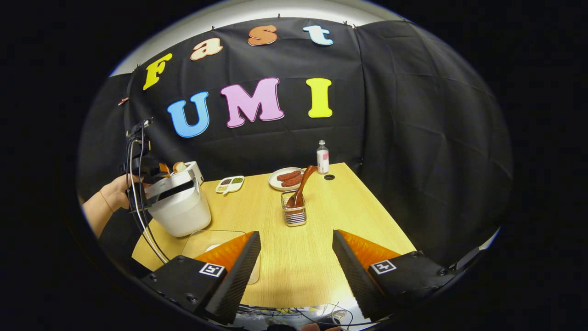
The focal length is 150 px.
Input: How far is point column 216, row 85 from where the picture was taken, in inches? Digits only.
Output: 26.4
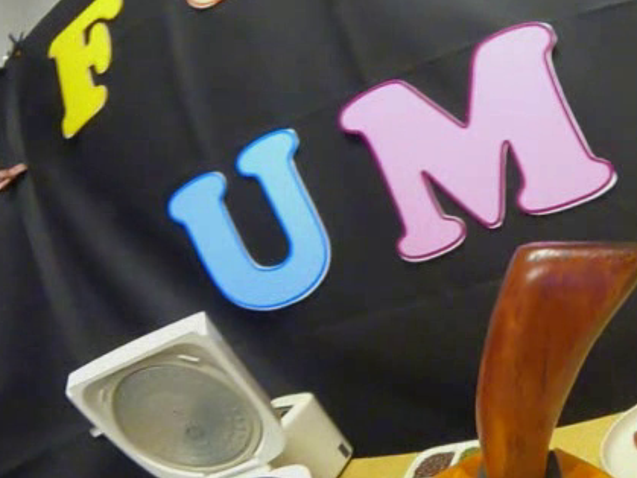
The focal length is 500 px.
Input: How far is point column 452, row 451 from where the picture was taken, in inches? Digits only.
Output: 26.3
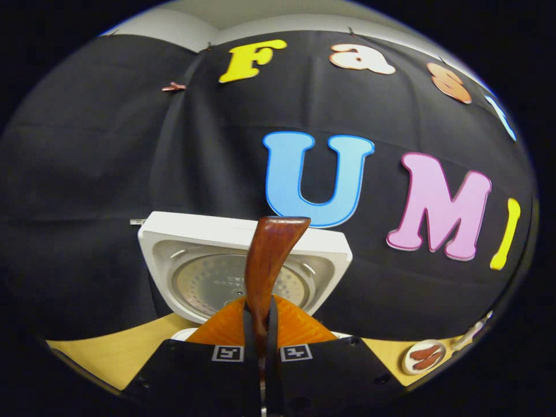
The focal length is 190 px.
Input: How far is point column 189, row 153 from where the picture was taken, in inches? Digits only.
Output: 21.1
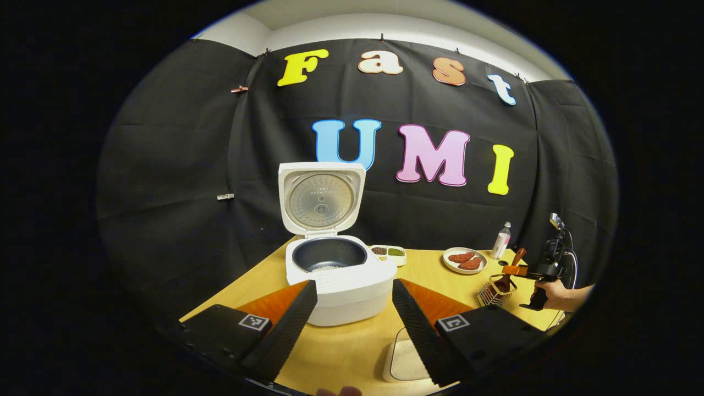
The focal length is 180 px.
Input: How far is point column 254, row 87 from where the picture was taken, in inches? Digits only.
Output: 28.2
